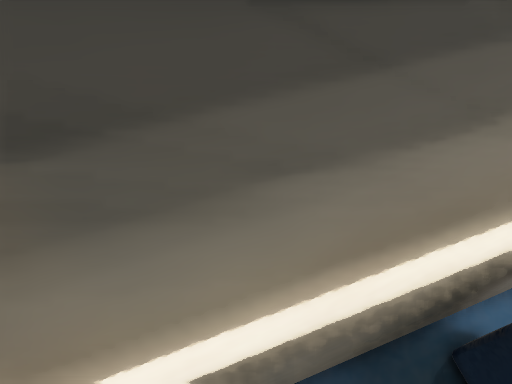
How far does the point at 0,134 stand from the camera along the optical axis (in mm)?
89

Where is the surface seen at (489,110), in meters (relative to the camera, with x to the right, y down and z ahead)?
(0.095, -0.033, 0.171)

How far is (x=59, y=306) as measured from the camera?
0.169m

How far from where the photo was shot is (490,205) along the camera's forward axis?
0.304m

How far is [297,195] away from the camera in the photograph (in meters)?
0.168

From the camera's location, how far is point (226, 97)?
4.17 inches

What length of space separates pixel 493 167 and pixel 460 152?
0.172ft

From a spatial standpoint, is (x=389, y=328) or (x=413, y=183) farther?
(x=389, y=328)

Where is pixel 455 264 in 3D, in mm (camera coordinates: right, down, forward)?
(221, 80, 467)

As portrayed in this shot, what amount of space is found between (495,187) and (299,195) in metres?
0.169

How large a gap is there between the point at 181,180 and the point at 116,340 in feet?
0.478

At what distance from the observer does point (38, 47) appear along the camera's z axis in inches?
3.00

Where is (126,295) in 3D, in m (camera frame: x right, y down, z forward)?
(-0.057, 0.046, 0.186)

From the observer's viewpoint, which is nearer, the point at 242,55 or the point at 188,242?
the point at 242,55

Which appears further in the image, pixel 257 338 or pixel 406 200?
pixel 257 338

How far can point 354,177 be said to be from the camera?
17.5 cm

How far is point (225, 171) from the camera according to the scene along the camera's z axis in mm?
134

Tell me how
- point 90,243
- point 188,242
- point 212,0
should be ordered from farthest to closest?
point 188,242 → point 90,243 → point 212,0

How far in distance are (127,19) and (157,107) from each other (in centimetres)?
2.5

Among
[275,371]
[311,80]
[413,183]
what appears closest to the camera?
[311,80]

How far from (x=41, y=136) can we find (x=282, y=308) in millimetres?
260

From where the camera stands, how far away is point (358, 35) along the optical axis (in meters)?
0.106

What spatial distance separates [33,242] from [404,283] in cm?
39.5
